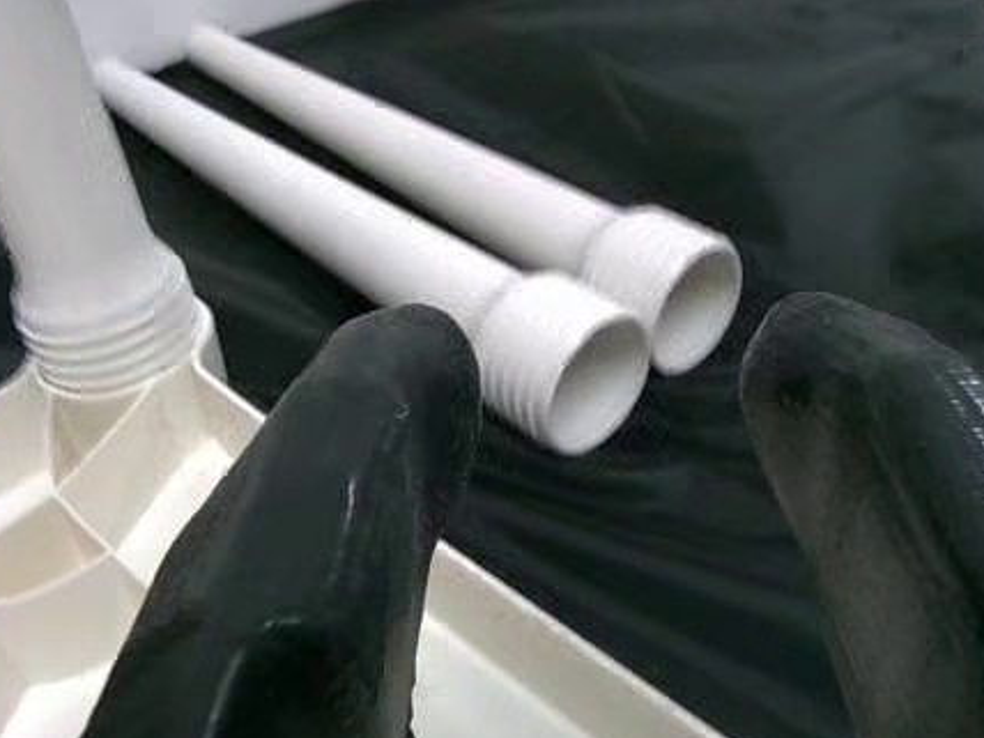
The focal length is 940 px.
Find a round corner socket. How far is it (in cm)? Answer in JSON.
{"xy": [559, 350], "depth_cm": 24.7}
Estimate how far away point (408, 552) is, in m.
0.068
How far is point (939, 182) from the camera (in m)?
0.378
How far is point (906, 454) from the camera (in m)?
0.068
